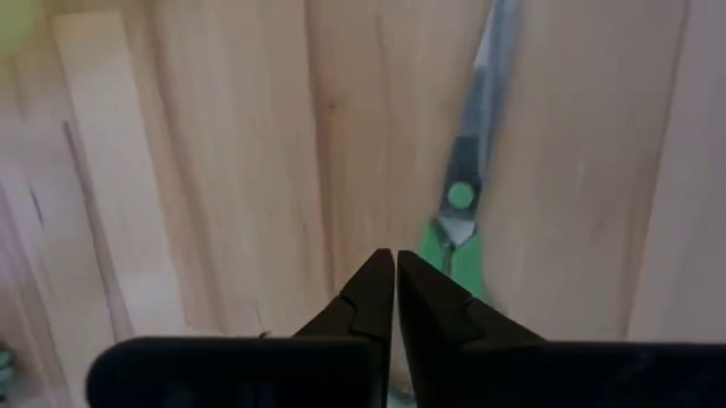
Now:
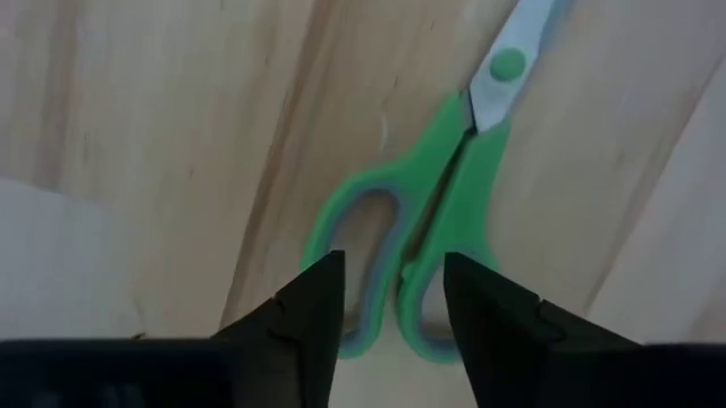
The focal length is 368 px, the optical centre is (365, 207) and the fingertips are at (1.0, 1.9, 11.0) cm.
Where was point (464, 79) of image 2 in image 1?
[434, 215]
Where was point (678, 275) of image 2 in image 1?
out of view
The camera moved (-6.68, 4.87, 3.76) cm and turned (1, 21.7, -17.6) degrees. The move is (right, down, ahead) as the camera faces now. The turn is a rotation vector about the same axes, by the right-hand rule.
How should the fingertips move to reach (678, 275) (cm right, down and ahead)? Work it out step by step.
Match in image 1: out of view, so can't triangulate
Estimated depth ≈ 17.0 cm
Right of the camera ≈ 14.7 cm
Down from the camera ≈ 3.2 cm
Offset = (right, down, depth) - fingertips = (14.7, 3.2, 17.0) - (1.0, 1.9, 11.0) = (13.7, 1.3, 6.0) cm
Would closing now pinch that exact spot? no
